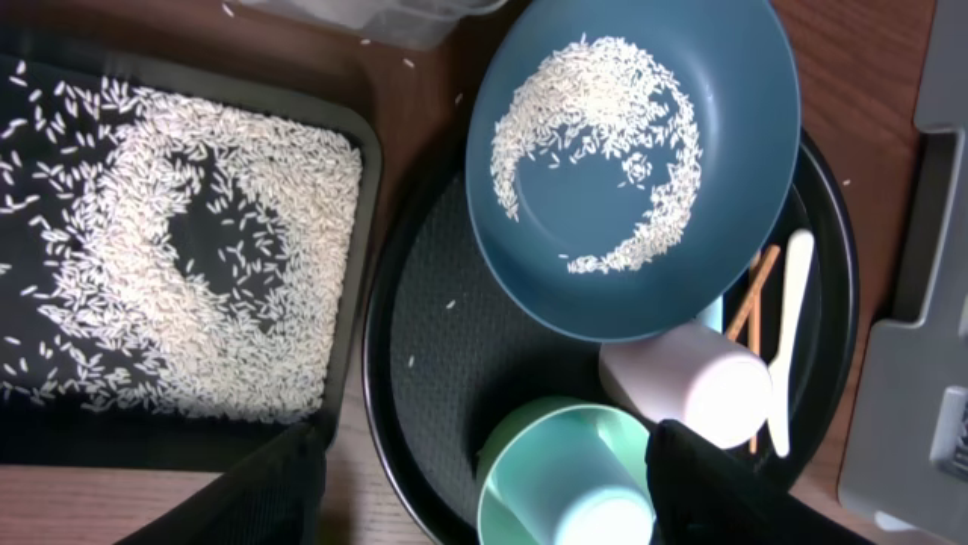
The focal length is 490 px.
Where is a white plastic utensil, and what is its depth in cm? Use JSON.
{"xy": [802, 239], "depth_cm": 35.1}
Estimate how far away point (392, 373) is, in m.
0.288
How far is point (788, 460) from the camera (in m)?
0.375
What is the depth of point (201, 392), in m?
0.267
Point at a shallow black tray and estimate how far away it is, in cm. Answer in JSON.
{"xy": [492, 362], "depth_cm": 30.5}
